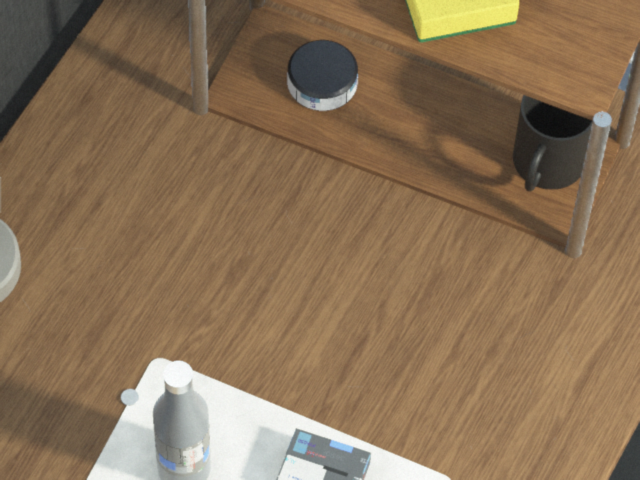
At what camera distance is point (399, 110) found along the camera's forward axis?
9.890ft

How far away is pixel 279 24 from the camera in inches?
120.98

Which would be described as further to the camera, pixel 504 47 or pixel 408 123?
pixel 408 123

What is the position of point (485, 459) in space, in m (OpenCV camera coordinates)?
(0.185, 0.246, 2.798)

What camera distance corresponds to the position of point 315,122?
3004 millimetres

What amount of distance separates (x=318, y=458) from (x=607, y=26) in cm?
57.2

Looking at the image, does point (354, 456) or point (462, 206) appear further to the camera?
point (462, 206)

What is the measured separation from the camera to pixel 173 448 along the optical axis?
2.67 m

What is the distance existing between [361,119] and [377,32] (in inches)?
11.31

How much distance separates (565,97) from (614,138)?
1.051 ft

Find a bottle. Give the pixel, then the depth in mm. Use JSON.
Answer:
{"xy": [181, 427], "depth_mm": 2639}

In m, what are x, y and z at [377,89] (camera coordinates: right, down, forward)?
(0.070, -0.183, 3.029)

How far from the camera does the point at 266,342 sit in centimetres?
286.5

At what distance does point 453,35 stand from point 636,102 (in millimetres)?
298

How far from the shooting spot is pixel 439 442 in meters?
2.81

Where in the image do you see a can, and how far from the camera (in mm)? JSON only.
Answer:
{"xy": [322, 75], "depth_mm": 2995}

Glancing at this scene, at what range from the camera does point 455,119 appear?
301.0 centimetres

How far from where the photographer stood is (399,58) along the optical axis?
10.012ft

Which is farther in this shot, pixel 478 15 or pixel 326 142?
pixel 326 142
